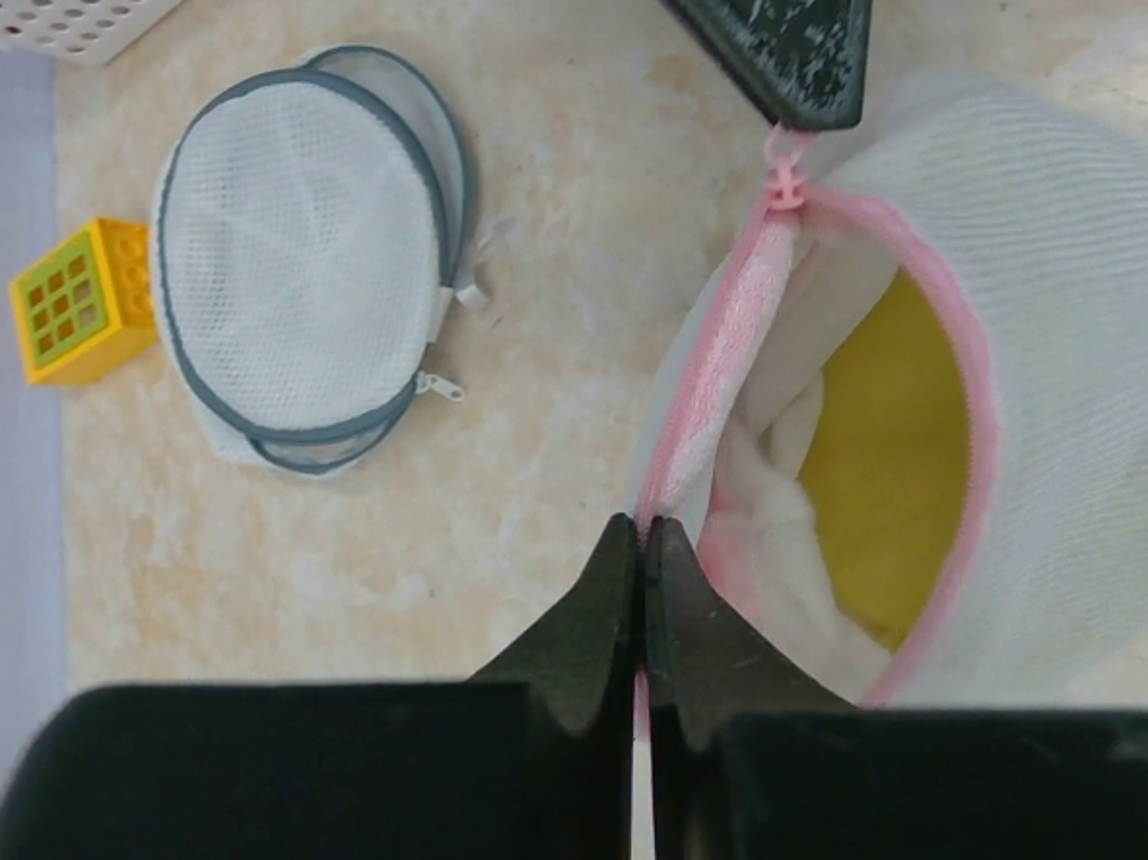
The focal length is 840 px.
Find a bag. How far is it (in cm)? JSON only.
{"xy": [315, 183], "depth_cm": 37.2}
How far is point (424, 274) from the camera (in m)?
0.343
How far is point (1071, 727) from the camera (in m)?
0.033
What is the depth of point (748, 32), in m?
0.132
